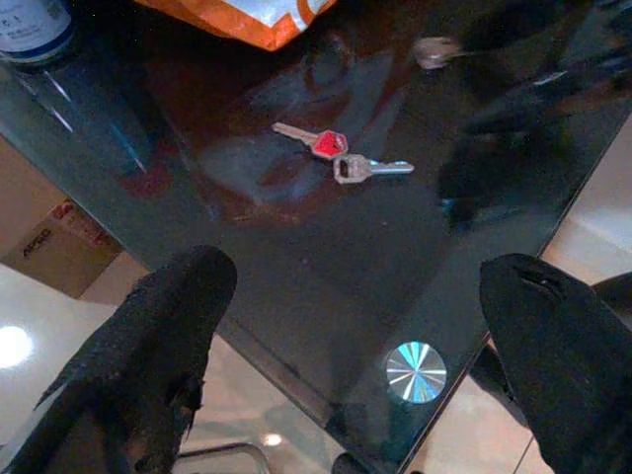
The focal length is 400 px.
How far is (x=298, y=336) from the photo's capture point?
206 mm

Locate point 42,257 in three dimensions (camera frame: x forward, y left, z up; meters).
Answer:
(0.701, 0.497, -0.038)

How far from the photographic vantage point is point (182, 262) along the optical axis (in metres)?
0.081

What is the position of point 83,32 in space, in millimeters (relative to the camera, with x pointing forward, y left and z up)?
(294, 178, 153)

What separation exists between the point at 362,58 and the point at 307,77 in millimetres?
41

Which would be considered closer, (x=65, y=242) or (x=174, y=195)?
(x=174, y=195)

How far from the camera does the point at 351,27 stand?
0.287 meters

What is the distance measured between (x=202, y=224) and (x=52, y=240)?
620mm

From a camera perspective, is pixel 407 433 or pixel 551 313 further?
pixel 407 433

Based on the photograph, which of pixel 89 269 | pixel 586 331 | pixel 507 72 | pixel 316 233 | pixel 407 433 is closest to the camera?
pixel 586 331

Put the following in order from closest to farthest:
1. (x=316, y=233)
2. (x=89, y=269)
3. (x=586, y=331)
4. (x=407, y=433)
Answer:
(x=586, y=331) < (x=407, y=433) < (x=316, y=233) < (x=89, y=269)

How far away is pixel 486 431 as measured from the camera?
70.2 centimetres

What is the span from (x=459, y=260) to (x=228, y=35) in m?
0.207

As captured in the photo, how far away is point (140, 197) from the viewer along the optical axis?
9.38 inches

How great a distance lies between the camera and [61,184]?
0.806 feet

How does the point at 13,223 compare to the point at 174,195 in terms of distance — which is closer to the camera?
the point at 174,195

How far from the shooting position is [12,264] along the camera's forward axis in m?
0.657

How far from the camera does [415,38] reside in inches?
11.05

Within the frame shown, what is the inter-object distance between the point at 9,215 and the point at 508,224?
728mm

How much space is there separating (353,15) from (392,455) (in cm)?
28.8

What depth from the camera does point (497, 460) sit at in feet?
2.249

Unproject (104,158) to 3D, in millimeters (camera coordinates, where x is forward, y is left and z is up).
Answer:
(249, 137, 49)

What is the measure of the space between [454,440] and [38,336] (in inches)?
32.49
